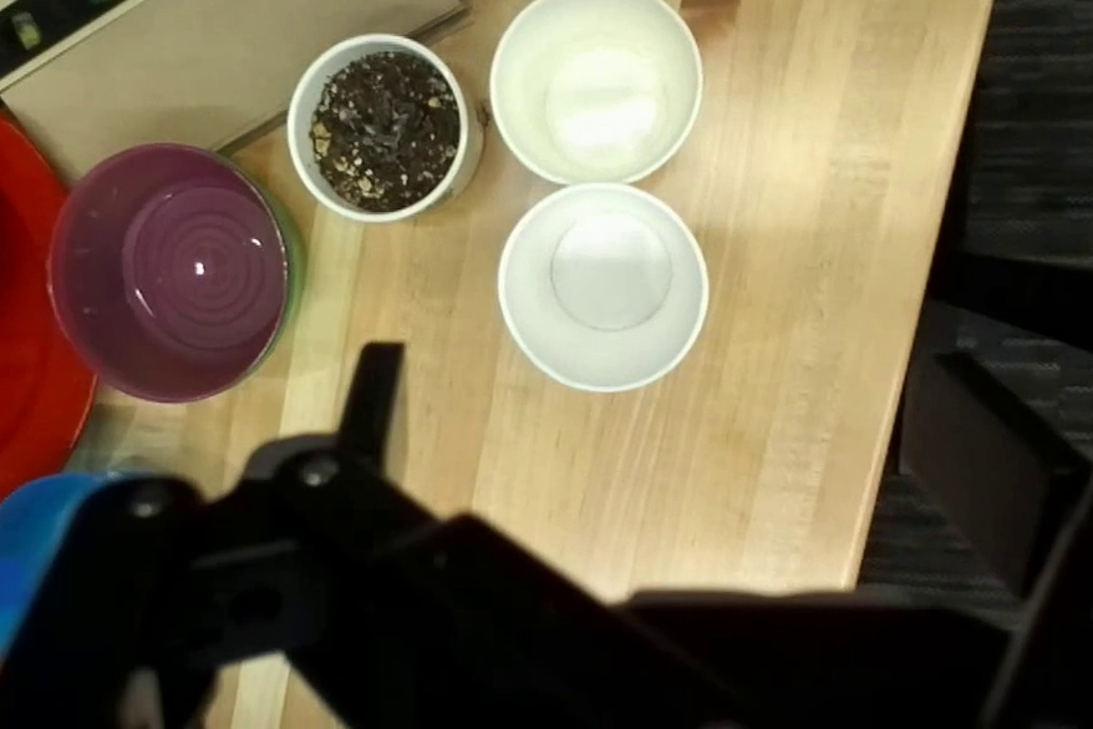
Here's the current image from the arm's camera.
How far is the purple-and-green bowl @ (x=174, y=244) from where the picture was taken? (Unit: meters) Its depth is about 0.455 m.
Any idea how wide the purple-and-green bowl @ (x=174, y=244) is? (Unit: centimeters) Something like 11.8 cm.
